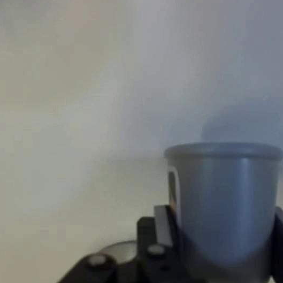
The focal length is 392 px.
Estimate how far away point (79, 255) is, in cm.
27.1
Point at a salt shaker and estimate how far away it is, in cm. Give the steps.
Location: (228, 197)
Edge pixels: (176, 223), (271, 233)
Size in the image = sqrt((271 - 176)**2 + (233 - 223)**2) = 96 px
Actual size ~ 3.6 cm
Distance = focal length * actual size / size in the image = 392 * 3.6 / 96 = 14.7 cm
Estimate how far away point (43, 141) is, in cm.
19.6
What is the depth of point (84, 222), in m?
0.24
